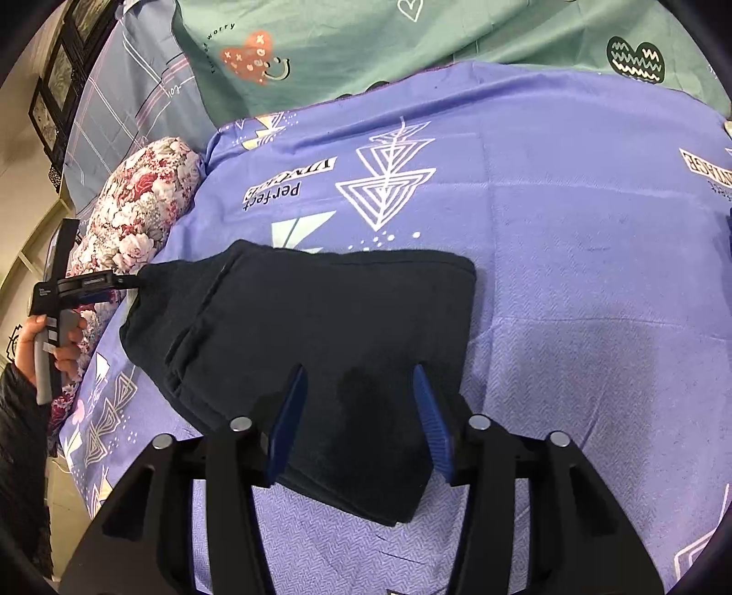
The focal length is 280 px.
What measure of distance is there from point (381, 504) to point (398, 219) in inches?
8.29

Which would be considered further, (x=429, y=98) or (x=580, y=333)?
(x=429, y=98)

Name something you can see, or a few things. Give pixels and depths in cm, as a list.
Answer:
- purple sheet (571,256): 15.1 cm
- pants (320,338): 15.8 cm

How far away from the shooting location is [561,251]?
0.514 ft

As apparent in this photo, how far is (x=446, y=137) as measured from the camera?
27.0 cm

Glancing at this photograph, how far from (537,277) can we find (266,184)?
369mm

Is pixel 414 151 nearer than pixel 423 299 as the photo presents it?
No

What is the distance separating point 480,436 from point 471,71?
470mm

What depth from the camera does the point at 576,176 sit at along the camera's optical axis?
176 millimetres

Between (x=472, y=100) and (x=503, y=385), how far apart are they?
1.188 ft

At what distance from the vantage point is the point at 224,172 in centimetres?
48.7

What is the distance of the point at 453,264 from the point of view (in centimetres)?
16.4

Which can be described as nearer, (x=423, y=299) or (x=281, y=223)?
(x=423, y=299)

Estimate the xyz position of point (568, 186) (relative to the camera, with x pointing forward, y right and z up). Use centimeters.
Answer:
(17.5, 17.6, 9.7)

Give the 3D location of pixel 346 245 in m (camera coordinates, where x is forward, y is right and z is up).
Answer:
(0.245, -0.014, 0.048)

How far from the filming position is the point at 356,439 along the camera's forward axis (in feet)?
0.401

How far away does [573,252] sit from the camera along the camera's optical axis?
0.152 m

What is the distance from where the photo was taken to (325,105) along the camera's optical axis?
44.9cm
